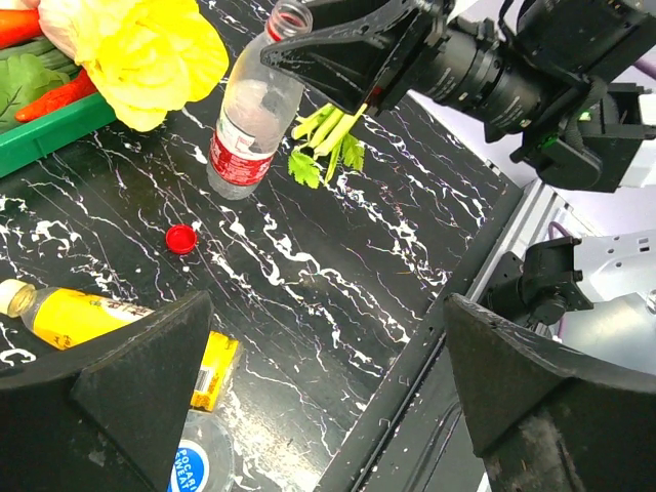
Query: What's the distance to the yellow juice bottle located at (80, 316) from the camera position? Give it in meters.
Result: The camera is 0.342 m from the yellow juice bottle located at (80, 316).
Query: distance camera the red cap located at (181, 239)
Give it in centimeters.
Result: About 45.2 cm from the camera.
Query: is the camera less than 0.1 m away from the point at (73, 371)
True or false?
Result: True
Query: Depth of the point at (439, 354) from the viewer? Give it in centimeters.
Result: Maybe 52.1 cm.
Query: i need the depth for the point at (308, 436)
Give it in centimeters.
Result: Around 42.2 cm.
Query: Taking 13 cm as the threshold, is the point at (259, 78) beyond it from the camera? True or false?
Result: True
